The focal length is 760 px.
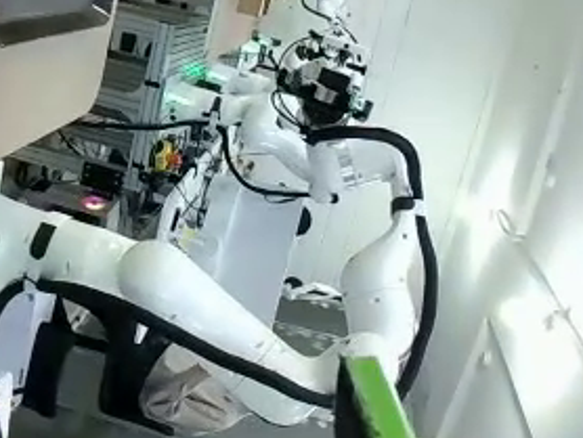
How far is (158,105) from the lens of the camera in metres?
2.554

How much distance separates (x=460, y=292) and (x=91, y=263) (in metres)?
4.179

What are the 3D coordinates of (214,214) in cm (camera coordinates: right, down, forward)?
(-31.0, -1.6, 309.2)

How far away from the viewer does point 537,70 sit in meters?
4.620

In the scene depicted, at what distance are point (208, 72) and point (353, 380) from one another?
3006 mm

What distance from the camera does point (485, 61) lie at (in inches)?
207.27

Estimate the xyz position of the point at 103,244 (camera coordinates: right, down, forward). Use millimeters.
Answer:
(-278, 39, 1110)

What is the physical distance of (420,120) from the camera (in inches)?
216.50

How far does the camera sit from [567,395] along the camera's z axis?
310.2 centimetres

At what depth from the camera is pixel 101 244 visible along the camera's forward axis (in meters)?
1.109

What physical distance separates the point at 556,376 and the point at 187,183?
184.6 cm

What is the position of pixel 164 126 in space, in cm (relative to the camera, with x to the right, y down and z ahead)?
(-43.4, -31.5, 257.2)

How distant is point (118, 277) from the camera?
1054mm

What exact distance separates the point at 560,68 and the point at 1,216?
3.812 m

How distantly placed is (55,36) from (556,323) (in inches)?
117.24

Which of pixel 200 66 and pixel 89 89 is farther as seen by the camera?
pixel 200 66

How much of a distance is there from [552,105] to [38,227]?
3.738m

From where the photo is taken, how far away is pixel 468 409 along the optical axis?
14.040 ft

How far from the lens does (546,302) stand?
3.608 metres
